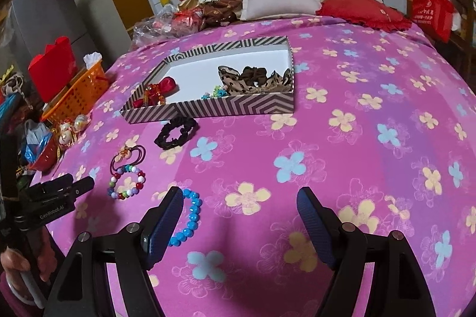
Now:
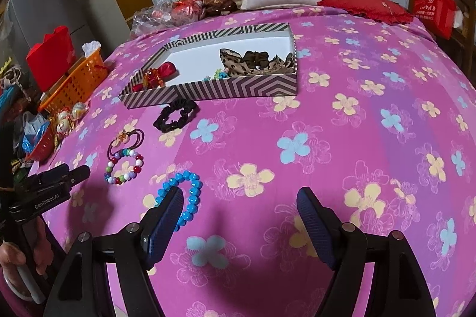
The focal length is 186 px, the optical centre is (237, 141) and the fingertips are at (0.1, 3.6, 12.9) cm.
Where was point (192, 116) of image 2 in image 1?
[192, 134]
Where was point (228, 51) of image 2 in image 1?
[226, 69]
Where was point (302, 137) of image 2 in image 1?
[299, 155]
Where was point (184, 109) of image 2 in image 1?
[184, 127]
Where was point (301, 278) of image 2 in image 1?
[295, 291]
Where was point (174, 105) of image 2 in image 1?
[175, 122]
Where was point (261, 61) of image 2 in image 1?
[259, 77]
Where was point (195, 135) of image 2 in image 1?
[195, 154]
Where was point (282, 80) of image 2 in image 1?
[279, 99]
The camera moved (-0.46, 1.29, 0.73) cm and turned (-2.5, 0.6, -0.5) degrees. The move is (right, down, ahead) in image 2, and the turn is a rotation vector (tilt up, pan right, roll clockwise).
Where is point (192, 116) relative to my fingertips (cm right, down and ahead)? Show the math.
Match in image 1: (192, 134)
Lens distortion: small
With the camera's turn undone = (192, 134) rotated by (2.5, -0.6, 0.5) degrees = (190, 125)
Disparity in y = 125 - 116 = 9 px, too small to triangulate
Estimated depth ≈ 26.6 cm
Right of the camera ≈ -6.6 cm
Down from the camera ≈ -3.7 cm
From the fingertips = (right, down, depth) - fingertips = (-6.6, -3.7, 26.6) - (0.1, 3.6, 12.9) = (-6.7, -7.3, 13.7) cm
Would closing now pinch that exact spot? no
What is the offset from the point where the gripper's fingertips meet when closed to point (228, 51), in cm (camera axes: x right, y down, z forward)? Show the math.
Match in image 1: (226, 69)
Lens distortion: small
With the camera's turn undone = (226, 69) rotated by (2.5, -0.6, 0.5) degrees = (225, 59)
Disparity in y = 59 - 51 = 8 px, too small to triangulate
Estimated depth ≈ 26.5 cm
Right of the camera ≈ -1.4 cm
Down from the camera ≈ -14.0 cm
From the fingertips = (right, down, depth) - fingertips = (-1.4, -14.0, 26.5) - (0.1, 3.6, 12.9) = (-1.5, -17.6, 13.6) cm
Would closing now pinch that exact spot? no
